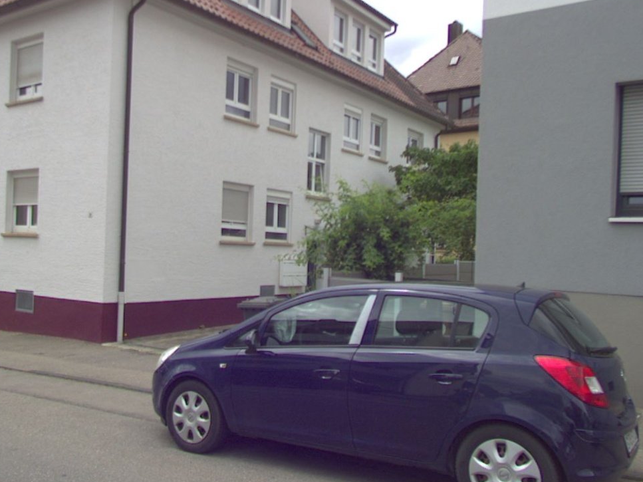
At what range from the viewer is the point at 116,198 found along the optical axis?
1252cm

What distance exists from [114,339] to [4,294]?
3471mm

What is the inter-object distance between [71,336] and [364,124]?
474 inches

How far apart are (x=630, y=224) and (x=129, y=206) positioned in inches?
345

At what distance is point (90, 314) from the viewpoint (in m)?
12.4

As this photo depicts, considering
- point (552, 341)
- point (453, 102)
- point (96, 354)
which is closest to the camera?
point (552, 341)

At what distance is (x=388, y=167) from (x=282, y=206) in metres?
5.95

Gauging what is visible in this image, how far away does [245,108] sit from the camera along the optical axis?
16.4 metres

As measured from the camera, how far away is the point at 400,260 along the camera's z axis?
10.8 metres

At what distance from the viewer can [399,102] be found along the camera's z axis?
22.4 meters

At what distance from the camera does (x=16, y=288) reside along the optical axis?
45.1ft

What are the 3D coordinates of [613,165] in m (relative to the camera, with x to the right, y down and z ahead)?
(3.12, -0.79, 7.85)

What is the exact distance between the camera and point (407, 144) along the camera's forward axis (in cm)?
2469

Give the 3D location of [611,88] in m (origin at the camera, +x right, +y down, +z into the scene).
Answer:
(3.09, -1.61, 7.81)

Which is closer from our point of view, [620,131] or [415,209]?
[620,131]

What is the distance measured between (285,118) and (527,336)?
14200mm

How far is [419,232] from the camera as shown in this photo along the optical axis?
10.5 metres

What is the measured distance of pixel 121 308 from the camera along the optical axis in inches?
493

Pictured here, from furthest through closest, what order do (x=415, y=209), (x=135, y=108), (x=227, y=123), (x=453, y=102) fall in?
1. (x=453, y=102)
2. (x=227, y=123)
3. (x=135, y=108)
4. (x=415, y=209)

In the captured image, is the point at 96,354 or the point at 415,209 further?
the point at 96,354

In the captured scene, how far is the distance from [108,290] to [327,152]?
910 centimetres

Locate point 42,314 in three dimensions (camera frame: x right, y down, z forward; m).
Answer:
(-5.86, 1.51, 13.23)

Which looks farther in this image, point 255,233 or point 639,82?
point 255,233
